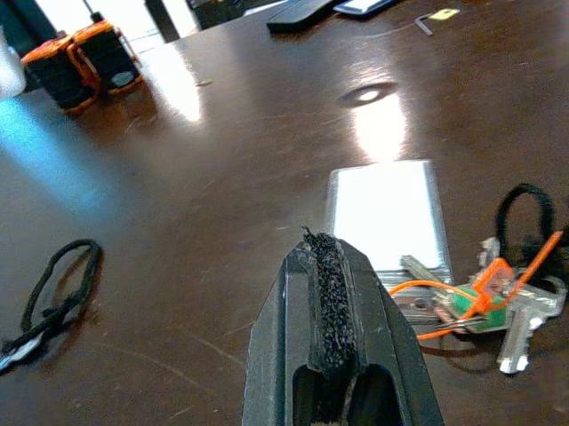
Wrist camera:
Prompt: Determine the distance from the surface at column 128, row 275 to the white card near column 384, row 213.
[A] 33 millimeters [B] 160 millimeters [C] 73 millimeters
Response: [B]

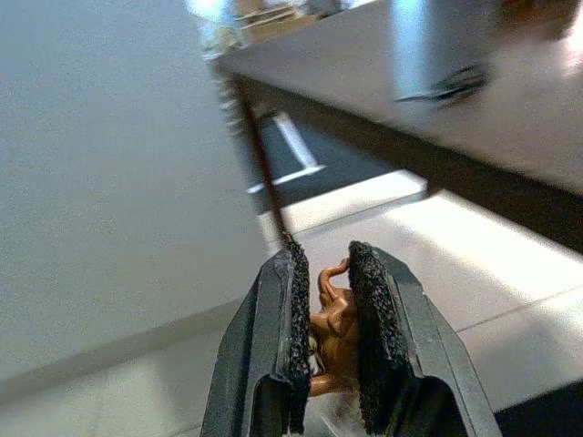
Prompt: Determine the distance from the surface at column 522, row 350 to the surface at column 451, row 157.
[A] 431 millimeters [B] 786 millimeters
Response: [B]

